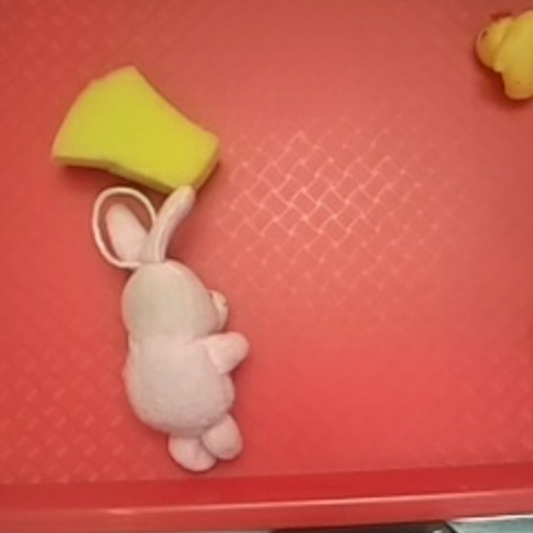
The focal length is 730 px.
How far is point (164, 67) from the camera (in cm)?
30.3
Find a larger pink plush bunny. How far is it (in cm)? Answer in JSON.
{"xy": [173, 341], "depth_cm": 26.9}
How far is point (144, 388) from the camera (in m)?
0.269
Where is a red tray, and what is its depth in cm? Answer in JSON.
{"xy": [299, 496], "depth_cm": 28.0}
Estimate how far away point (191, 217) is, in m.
0.300
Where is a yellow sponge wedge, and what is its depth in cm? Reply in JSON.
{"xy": [138, 131], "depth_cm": 27.5}
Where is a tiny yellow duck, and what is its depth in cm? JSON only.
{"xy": [520, 51], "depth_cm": 28.3}
